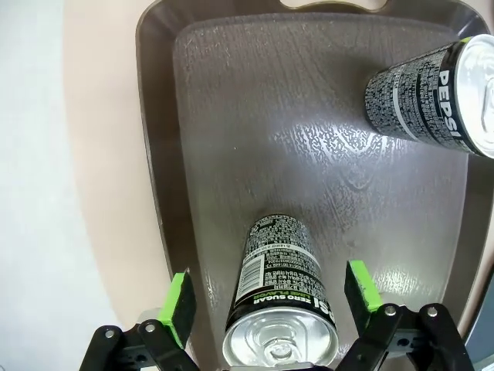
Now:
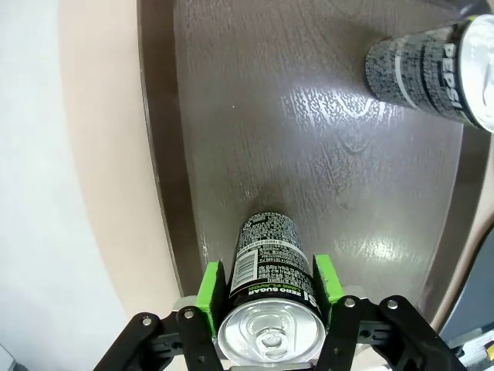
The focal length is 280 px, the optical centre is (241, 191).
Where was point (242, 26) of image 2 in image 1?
[240, 67]
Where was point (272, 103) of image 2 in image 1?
[272, 143]
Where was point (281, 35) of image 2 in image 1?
[279, 74]
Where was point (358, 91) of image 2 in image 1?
[359, 127]
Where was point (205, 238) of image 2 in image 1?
[211, 280]
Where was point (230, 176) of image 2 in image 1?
[233, 218]
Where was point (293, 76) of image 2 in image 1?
[293, 115]
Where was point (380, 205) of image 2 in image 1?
[388, 240]
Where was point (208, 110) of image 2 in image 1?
[209, 152]
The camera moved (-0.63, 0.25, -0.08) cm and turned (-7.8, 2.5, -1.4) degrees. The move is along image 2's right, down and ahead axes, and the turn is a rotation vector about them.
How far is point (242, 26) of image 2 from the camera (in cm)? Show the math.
Match in image 1: (240, 67)
Lens distortion: too large to triangulate
Depth ≈ 16.7 cm
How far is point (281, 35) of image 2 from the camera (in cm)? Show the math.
Match in image 1: (279, 74)
Lens distortion: too large to triangulate
Depth ≈ 16.9 cm
